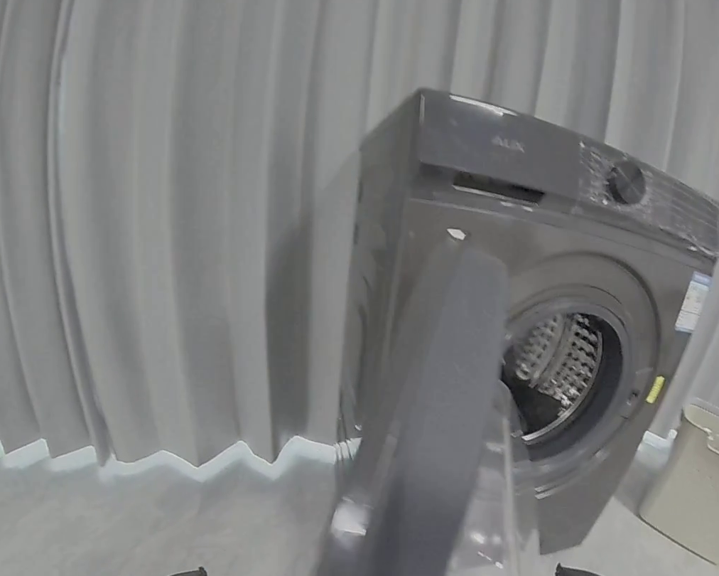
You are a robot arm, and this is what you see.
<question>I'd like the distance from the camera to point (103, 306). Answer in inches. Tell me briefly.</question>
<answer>The depth is 30.2 in.</answer>
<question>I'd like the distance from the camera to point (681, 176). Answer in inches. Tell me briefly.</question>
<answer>The depth is 36.1 in.</answer>
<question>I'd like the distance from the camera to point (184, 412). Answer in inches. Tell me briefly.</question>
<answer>The depth is 33.0 in.</answer>
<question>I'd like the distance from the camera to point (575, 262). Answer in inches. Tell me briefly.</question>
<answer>The depth is 18.5 in.</answer>
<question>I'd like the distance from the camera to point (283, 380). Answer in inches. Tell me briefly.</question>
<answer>The depth is 35.5 in.</answer>
